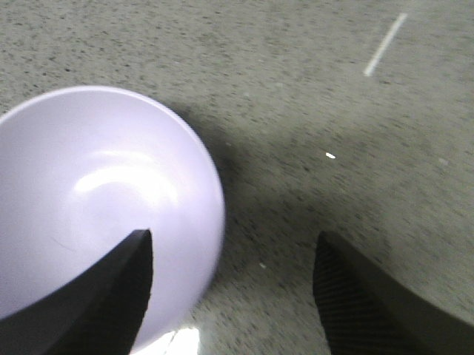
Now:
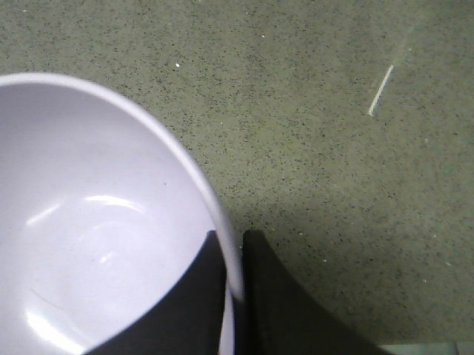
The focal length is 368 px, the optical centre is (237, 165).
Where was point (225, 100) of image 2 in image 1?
hidden
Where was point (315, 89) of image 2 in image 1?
[323, 100]
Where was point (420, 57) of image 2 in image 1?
out of view
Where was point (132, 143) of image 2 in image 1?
moved
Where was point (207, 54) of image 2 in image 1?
[129, 38]
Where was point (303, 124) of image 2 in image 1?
[306, 172]
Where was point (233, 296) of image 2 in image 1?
on the gripper
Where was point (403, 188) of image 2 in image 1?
out of view
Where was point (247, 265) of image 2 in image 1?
on the gripper
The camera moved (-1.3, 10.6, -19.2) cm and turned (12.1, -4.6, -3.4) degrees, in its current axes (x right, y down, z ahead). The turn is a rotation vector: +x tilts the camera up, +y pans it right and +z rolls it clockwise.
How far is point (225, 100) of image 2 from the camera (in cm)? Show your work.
In image 1: hidden, so can't triangulate
Depth by eye ≈ 43.8 cm
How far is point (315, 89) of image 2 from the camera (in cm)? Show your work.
In image 1: (323, 100)
Lens distortion: small
With the camera's turn undone = (323, 100) rotated by (-12.1, 4.6, 3.4) degrees = (355, 184)
Disparity in y = 184 - 89 = 95 px
Pixels from centre = 184 - 165 = 19 px
Depth = (focal length × move down - pixels from centre × move ahead) / disparity = (368 × 10.6 - 19 × (-19.2)) / 95 = (3900.8 - (-364.8)) / 95 = 4265.6 / 95 = 44.9 cm
